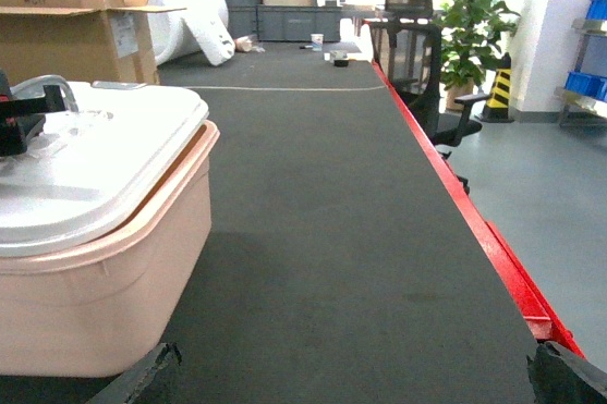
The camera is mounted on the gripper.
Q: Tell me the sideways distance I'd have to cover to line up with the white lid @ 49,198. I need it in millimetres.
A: The lateral move that lines the hand up with the white lid @ 49,198 is 191 millimeters left.
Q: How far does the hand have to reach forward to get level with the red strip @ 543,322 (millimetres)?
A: For the fingertips to be even with the red strip @ 543,322, the arm must advance 291 millimeters.
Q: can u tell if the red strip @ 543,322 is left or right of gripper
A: To reach the red strip @ 543,322, the hand has to go right.
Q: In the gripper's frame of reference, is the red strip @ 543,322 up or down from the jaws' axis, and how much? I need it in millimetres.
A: The up/down offset of the red strip @ 543,322 from the tool axis, in the gripper frame, is 220 millimeters down.
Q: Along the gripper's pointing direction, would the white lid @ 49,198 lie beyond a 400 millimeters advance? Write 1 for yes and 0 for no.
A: 0
